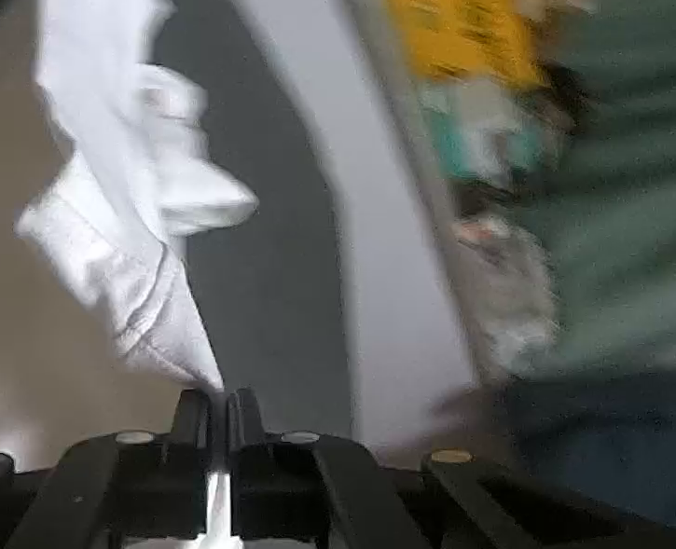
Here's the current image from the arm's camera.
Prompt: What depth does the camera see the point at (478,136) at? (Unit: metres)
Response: 1.36

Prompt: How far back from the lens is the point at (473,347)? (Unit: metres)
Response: 1.52

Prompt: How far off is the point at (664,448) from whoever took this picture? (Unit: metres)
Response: 1.39

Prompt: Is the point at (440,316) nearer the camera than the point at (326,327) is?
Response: No.

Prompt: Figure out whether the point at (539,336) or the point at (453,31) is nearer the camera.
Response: point at (453,31)

